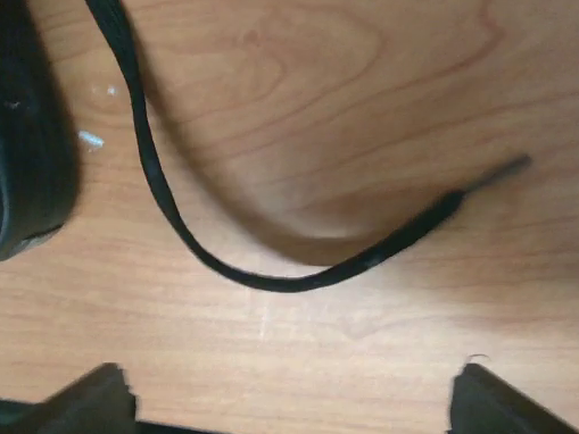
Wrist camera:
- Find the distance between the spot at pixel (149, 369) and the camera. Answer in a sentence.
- The depth of the spot at pixel (149, 369) is 0.175 meters.
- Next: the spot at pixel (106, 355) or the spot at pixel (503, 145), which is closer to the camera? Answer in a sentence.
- Between the spot at pixel (503, 145) and the spot at pixel (106, 355), the nearer to the camera turns out to be the spot at pixel (503, 145).
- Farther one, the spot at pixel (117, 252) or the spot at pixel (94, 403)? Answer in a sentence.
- Comparing how far the spot at pixel (117, 252) and the spot at pixel (94, 403) are from the camera, the farther is the spot at pixel (117, 252).
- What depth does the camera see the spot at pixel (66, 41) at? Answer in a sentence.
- The spot at pixel (66, 41) has a depth from the camera of 0.151 meters.
